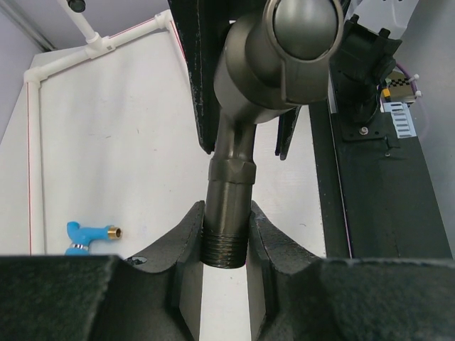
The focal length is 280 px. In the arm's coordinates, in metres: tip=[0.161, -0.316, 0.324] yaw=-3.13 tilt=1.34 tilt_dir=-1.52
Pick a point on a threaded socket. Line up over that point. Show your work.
Threaded socket: at (223, 251)
Spot straight below the gripper: (226, 206)
Gap right in the picture ≈ 0.004 m
Gap up in the picture ≈ -0.028 m
Picture right, in the arm's axes = (cos(yaw), sin(yaw)) = (cos(-3.13), sin(-3.13)) = (-1.000, -0.012)
Picture up, in the arm's axes = (-sin(yaw), cos(yaw)) = (0.012, -1.000)
Move = gap right × picture right + gap up × picture up = 0.004 × (-1.000, -0.012) + (-0.028) × (0.012, -1.000) = (-0.004, 0.028) m
Goal = tip + move = (0.161, -0.316) + (-0.004, 0.028) = (0.157, -0.288) m
Length of the move = √((-0.004)² + 0.028²) = 0.028 m
Lined up to begin with (within 0.02 m)? 0.028 ≥ 0.02, so no
